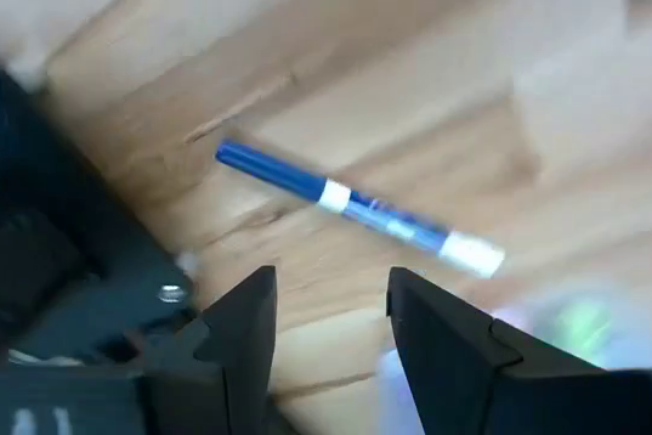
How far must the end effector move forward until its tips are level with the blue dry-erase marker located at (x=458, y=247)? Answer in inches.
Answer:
That'd be 2.8 in.
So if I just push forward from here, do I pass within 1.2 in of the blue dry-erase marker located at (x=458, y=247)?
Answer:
no
